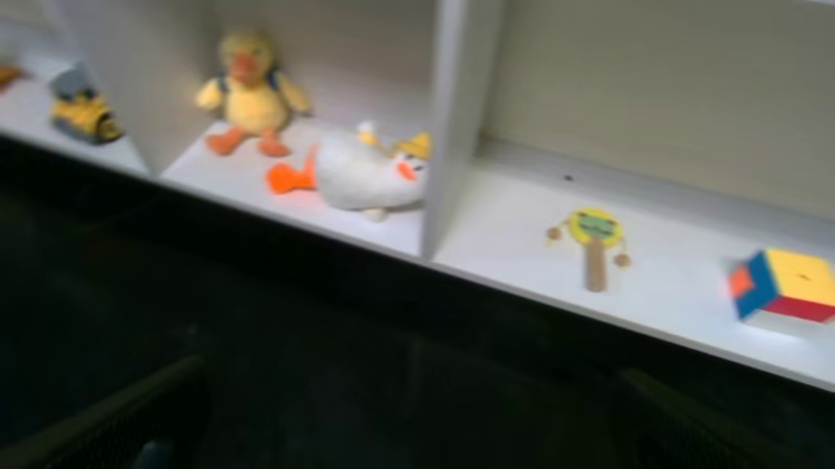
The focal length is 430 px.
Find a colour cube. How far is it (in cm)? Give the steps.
Position in the image: (783, 284)
Endpoints: (782, 250), (782, 330)
Span in pixels = 330 - 250 = 80 px
Actual span ≈ 6.8 cm
Depth = focal length * actual span / span in pixels = 430 * 6.8 / 80 = 36.5 cm
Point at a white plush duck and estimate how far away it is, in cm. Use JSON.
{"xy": [359, 170], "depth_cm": 39.4}
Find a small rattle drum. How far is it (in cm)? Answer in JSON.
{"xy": [594, 241], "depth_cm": 42.5}
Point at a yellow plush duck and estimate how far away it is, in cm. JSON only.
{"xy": [251, 85], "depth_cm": 45.8}
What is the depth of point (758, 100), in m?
0.394
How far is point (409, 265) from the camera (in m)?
0.507
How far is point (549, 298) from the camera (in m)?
0.391
